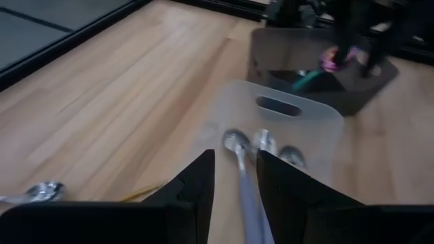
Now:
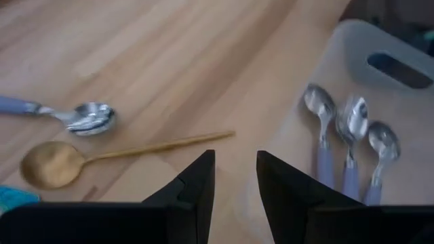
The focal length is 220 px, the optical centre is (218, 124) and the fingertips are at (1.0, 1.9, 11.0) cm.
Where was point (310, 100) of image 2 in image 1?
[229, 143]
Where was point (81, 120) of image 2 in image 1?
[31, 199]
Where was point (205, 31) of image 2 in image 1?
[143, 105]
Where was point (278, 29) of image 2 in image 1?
[200, 92]
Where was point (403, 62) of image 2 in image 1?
[276, 99]
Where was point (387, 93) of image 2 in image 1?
[280, 123]
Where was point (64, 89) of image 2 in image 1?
[18, 177]
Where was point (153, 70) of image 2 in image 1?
[99, 145]
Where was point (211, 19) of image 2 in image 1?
[148, 94]
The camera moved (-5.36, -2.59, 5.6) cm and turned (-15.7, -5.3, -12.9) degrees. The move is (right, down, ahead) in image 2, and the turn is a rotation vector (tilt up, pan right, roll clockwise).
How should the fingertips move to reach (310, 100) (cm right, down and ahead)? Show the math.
Same point in image 1: (229, 143)
Lens distortion: small
Corrected for the turn = (229, 143) rotated by (15.7, 5.3, 12.9) degrees = (252, 87)
Parallax in x = 252 - 310 = -58 px
Pixels from centre = 252 - 218 = 34 px
Depth = (focal length * move right - pixels from centre * move ahead) / parallax = (220 * (-5.36) - 34 * 5.6) / (-58) = (-1179.2 - 190.4) / (-58) = -1369.6 / (-58) = 23.6 cm
Right of the camera: about 10.0 cm
Down from the camera: about -2.5 cm
From the fingertips = (right, down, depth) - fingertips = (10.0, -2.5, 23.6) - (1.0, 1.9, 11.0) = (9.0, -4.4, 12.6) cm
Between the fingers? no
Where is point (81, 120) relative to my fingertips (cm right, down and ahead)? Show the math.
Same point in image 1: (31, 199)
Lens distortion: small
Corrected for the turn = (31, 199) rotated by (15.7, 5.3, 12.9) degrees = (64, 97)
Parallax in y = 97 - 120 = -23 px
Pixels from centre = 97 - 124 = -27 px
Depth = (focal length * move down - pixels from centre * move ahead) / parallax = (220 * (-2.59) - (-27) * 5.6) / (-23) = (-569.8 - (-151.2)) / (-23) = -418.6 / (-23) = 18.2 cm
Right of the camera: about -11.5 cm
Down from the camera: about -0.3 cm
From the fingertips = (right, down, depth) - fingertips = (-11.5, -0.3, 18.2) - (1.0, 1.9, 11.0) = (-12.5, -2.2, 7.2) cm
Between the fingers? no
